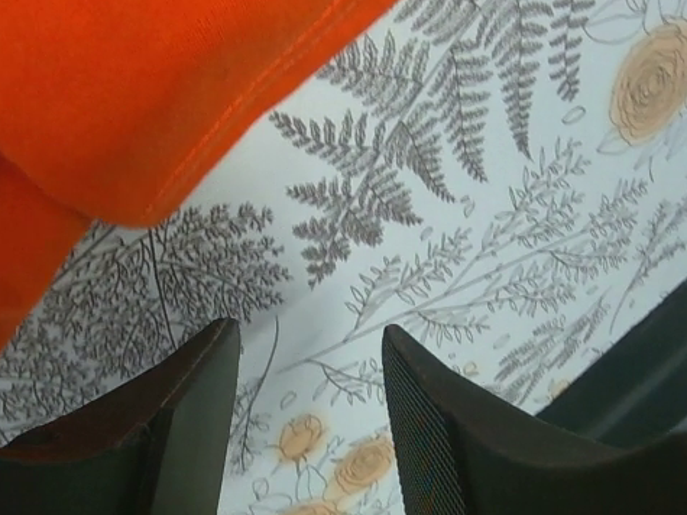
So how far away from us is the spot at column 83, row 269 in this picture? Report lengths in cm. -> 13.6
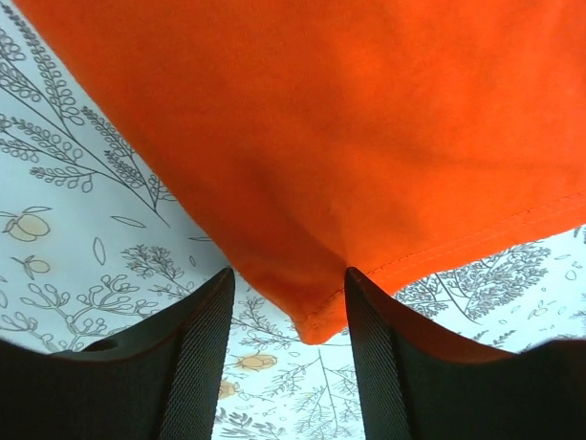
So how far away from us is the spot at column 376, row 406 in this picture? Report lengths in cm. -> 9.1
